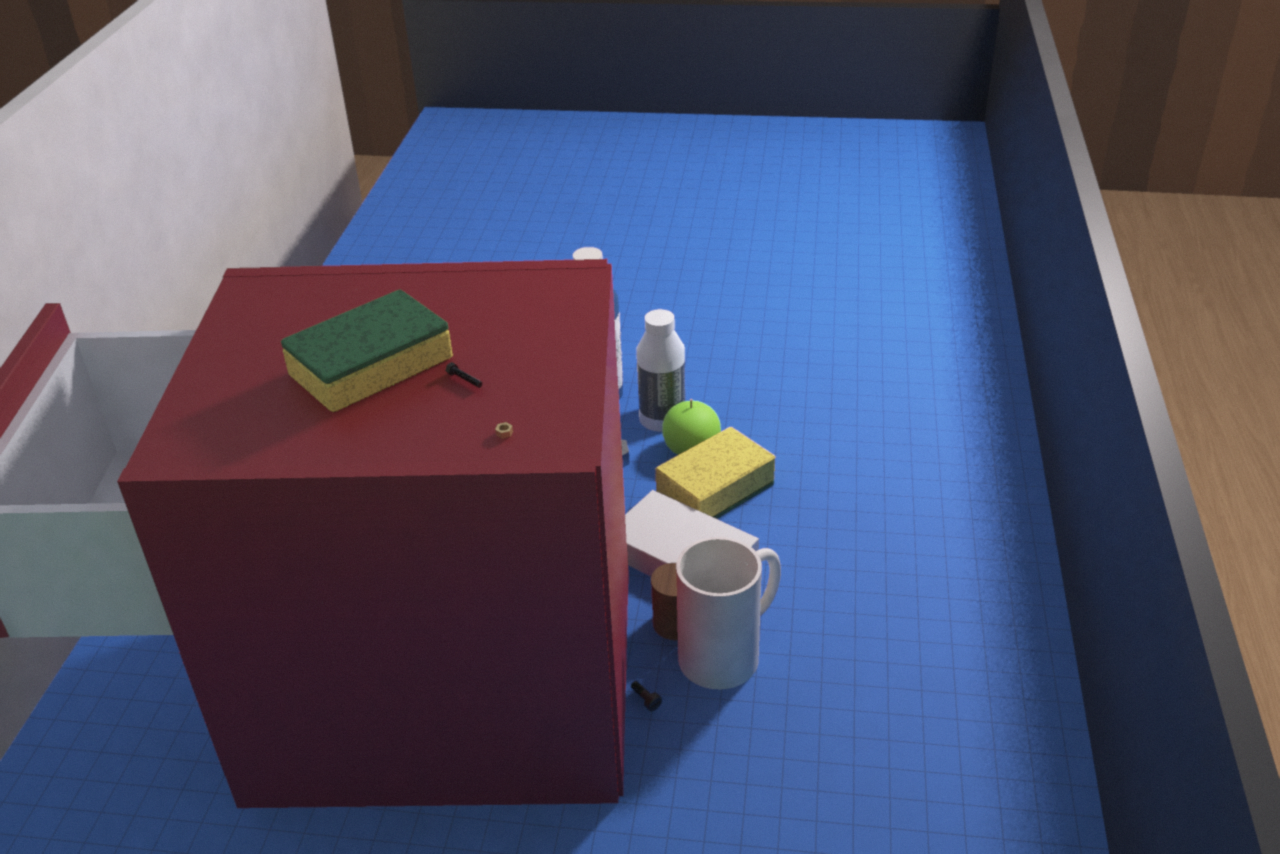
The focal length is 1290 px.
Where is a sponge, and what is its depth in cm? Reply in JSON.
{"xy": [717, 473], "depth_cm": 125.4}
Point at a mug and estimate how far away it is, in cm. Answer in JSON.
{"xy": [722, 618], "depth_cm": 103.6}
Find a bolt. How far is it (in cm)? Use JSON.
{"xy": [647, 696], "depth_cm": 107.0}
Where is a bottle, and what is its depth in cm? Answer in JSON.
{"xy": [659, 369], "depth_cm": 132.3}
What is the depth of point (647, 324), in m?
1.309
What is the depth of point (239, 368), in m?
0.901
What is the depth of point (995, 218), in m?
1.715
